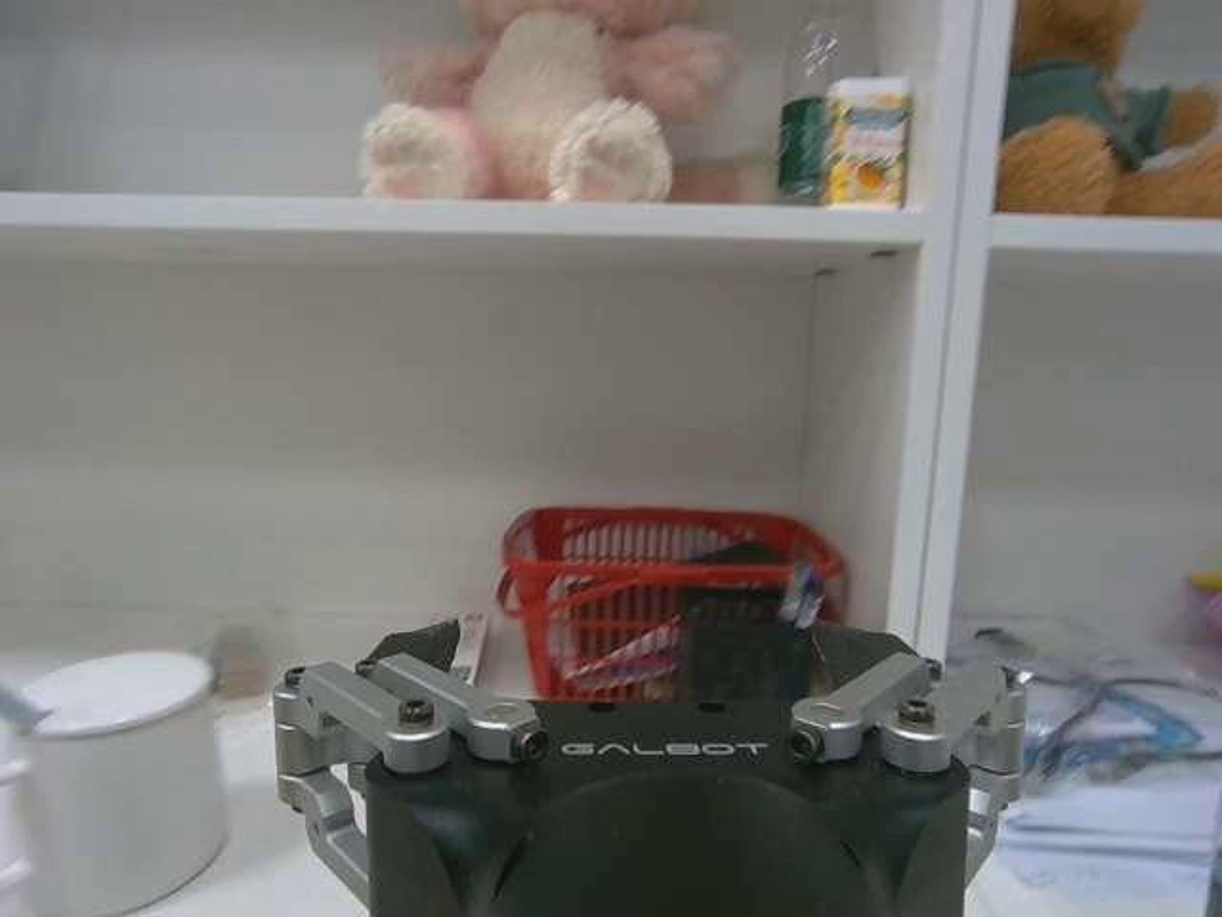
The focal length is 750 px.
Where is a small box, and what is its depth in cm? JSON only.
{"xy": [867, 109], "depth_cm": 43.6}
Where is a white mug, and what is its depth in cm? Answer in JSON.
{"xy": [117, 778], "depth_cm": 33.4}
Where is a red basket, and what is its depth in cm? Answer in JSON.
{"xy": [600, 581], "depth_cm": 51.1}
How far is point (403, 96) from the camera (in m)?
0.541
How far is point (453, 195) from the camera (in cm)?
46.2
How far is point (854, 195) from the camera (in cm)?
44.4
